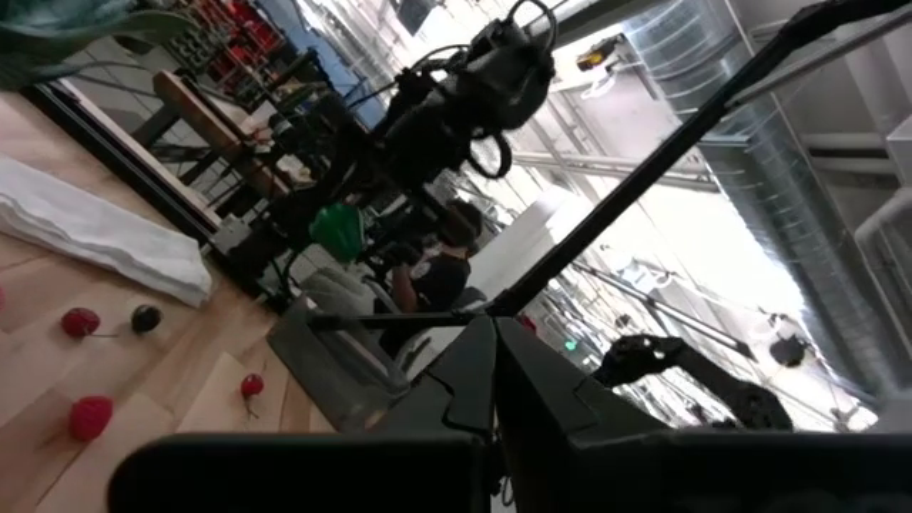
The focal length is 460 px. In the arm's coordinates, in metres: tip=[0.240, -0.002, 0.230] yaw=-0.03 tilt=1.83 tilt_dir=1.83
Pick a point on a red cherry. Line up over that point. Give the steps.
Red cherry: at (80, 321)
Going straight down, the gripper lands: below the picture
Error right in the picture ≈ -0.202 m
Error up in the picture ≈ 0.256 m
Picture right, in the arm's axes = (cos(yaw), sin(yaw)) = (cos(-0.03), sin(-0.03)) = (1.000, -0.030)
Picture up, in the arm's axes = (-sin(yaw), cos(yaw)) = (0.030, 1.000)
Move = error right × picture right + error up × picture up = -0.202 × (1.000, -0.030) + 0.256 × (0.030, 1.000) = (-0.194, 0.262) m
Target = tip + move = (0.240, -0.002) + (-0.194, 0.262) = (0.046, 0.260) m
Distance to move = √((-0.194)² + 0.262²) = 0.326 m
Lined up before moving (within 0.02 m)? 0.326 ≥ 0.02, so no
